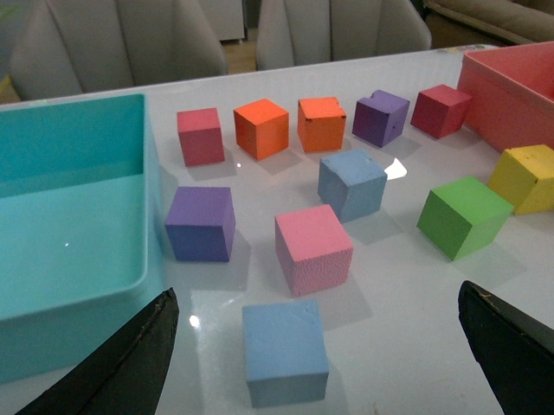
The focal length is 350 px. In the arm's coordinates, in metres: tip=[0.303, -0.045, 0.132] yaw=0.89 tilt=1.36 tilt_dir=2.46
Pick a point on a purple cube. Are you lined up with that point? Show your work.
Purple cube: pixel (201, 224)
Where the gripper would land if lowered straight down: below the image
Offset right in the image ≈ -0.080 m
Offset up in the image ≈ 0.183 m
Image right, in the arm's axes = (cos(yaw), sin(yaw)) = (cos(0.89), sin(0.89)) = (0.629, 0.777)
Image up, in the arm's axes = (-sin(yaw), cos(yaw)) = (-0.777, 0.629)
Move = offset right × image right + offset up × image up = -0.080 × (0.629, 0.777) + 0.183 × (-0.777, 0.629) = (-0.193, 0.053) m
Goal = tip + move = (0.303, -0.045) + (-0.193, 0.053) = (0.110, 0.008) m
Distance to move = √((-0.193)² + 0.053²) = 0.200 m
Lined up (within 0.02 m)? 0.200 ≥ 0.02, so no
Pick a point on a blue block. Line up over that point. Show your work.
Blue block: pixel (287, 365)
Where the gripper would land if lowered straight down: below the image
Offset right in the image ≈ 0.003 m
Offset up in the image ≈ 0.047 m
Image right, in the arm's axes = (cos(yaw), sin(yaw)) = (cos(0.89), sin(0.89)) = (0.629, 0.777)
Image up, in the arm's axes = (-sin(yaw), cos(yaw)) = (-0.777, 0.629)
Move = offset right × image right + offset up × image up = 0.003 × (0.629, 0.777) + 0.047 × (-0.777, 0.629) = (-0.035, 0.032) m
Goal = tip + move = (0.303, -0.045) + (-0.035, 0.032) = (0.268, -0.013) m
Distance to move = √((-0.035)² + 0.032²) = 0.047 m
Lined up to begin with (within 0.02 m)? 0.047 ≥ 0.02, so no
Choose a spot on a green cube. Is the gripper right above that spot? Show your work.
Green cube: pixel (462, 218)
Where the gripper would land if lowered straight down: below the image
Offset right in the image ≈ 0.182 m
Offset up in the image ≈ 0.192 m
Image right, in the arm's axes = (cos(yaw), sin(yaw)) = (cos(0.89), sin(0.89)) = (0.629, 0.777)
Image up, in the arm's axes = (-sin(yaw), cos(yaw)) = (-0.777, 0.629)
Move = offset right × image right + offset up × image up = 0.182 × (0.629, 0.777) + 0.192 × (-0.777, 0.629) = (-0.035, 0.262) m
Goal = tip + move = (0.303, -0.045) + (-0.035, 0.262) = (0.268, 0.217) m
Distance to move = √((-0.035)² + 0.262²) = 0.264 m
Lined up (within 0.02 m)? 0.264 ≥ 0.02, so no
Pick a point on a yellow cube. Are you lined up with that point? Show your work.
Yellow cube: pixel (522, 177)
Where the gripper would land if lowered straight down: below the image
Offset right in the image ≈ 0.289 m
Offset up in the image ≈ 0.271 m
Image right, in the arm's axes = (cos(yaw), sin(yaw)) = (cos(0.89), sin(0.89)) = (0.629, 0.777)
Image up, in the arm's axes = (-sin(yaw), cos(yaw)) = (-0.777, 0.629)
Move = offset right × image right + offset up × image up = 0.289 × (0.629, 0.777) + 0.271 × (-0.777, 0.629) = (-0.029, 0.395) m
Goal = tip + move = (0.303, -0.045) + (-0.029, 0.395) = (0.274, 0.350) m
Distance to move = √((-0.029)² + 0.395²) = 0.396 m
Lined up (within 0.02 m)? 0.396 ≥ 0.02, so no
